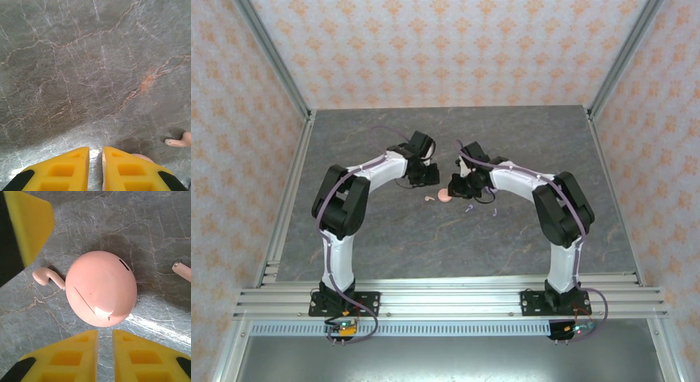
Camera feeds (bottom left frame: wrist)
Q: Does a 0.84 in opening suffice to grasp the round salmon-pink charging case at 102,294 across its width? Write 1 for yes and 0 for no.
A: 0
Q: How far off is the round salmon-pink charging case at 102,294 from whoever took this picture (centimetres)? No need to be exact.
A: 11
